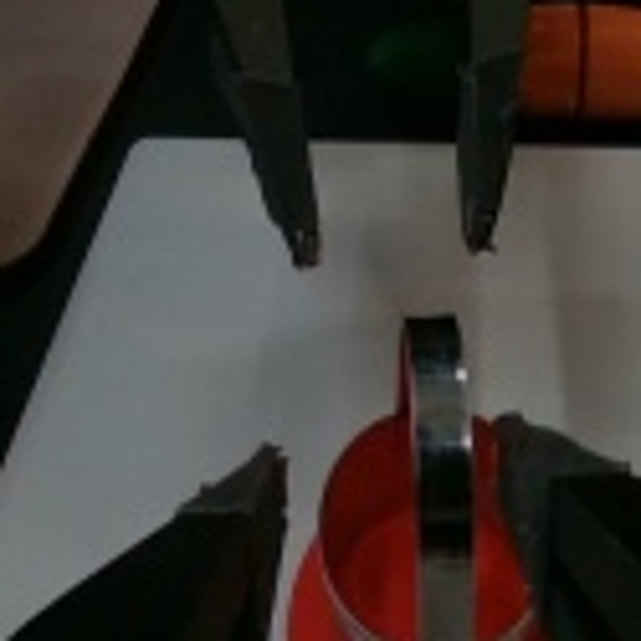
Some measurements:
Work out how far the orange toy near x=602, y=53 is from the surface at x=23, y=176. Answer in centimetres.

24.6

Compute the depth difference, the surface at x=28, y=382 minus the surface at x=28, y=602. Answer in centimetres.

5.0

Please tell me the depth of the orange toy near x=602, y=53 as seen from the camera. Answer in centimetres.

31.9

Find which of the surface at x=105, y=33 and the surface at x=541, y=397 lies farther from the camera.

surface at x=105, y=33

